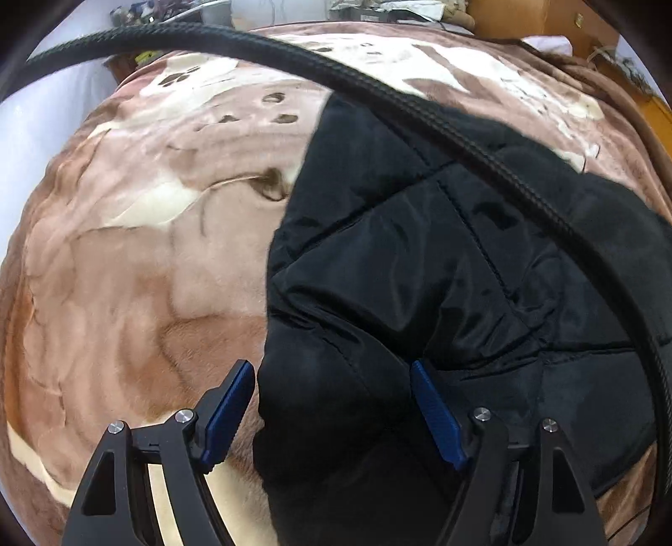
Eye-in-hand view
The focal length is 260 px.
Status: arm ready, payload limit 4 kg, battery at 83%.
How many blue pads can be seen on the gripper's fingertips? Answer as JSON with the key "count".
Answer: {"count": 2}
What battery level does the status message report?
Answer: 83%
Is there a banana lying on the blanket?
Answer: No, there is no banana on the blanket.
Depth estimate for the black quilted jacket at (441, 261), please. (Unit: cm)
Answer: 12.8 cm
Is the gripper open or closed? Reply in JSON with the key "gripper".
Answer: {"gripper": "open"}
